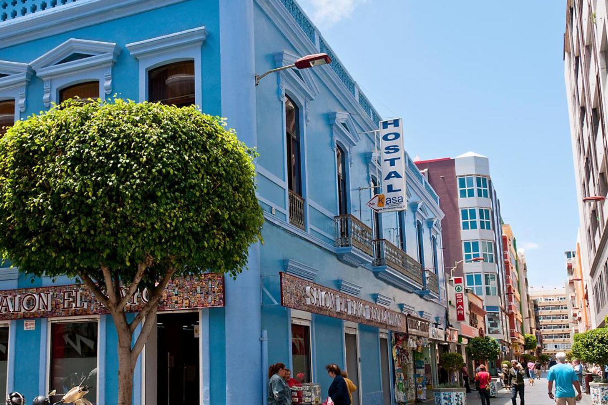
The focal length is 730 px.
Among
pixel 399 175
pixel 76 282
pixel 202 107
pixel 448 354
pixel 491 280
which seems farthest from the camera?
pixel 491 280

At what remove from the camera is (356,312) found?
59.9ft

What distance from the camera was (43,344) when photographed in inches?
590

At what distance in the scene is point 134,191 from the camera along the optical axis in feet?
32.4

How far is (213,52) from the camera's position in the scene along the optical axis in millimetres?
14592

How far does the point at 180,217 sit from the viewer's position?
10034 millimetres

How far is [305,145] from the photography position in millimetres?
17738

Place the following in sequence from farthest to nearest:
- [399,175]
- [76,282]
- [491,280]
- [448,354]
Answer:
[491,280], [448,354], [399,175], [76,282]

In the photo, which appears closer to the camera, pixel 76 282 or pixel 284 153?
pixel 76 282

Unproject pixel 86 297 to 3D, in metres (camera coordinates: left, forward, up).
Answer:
(4.35, 14.50, -1.91)

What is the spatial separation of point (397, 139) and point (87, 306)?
1069cm

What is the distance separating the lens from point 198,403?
13819mm

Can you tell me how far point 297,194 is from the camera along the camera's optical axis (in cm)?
1707

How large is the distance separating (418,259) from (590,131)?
11413 millimetres

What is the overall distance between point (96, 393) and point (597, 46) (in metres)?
23.0

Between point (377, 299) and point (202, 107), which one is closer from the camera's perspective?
point (202, 107)

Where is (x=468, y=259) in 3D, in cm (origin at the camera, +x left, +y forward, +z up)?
(-1586, 7085, -551)

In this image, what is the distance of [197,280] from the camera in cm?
1353

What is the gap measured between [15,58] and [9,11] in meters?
1.24

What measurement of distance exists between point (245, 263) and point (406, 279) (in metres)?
15.5

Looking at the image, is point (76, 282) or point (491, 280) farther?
point (491, 280)

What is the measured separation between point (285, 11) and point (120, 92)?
417cm

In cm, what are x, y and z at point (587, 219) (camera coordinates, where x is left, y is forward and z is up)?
(-1838, 4789, -111)
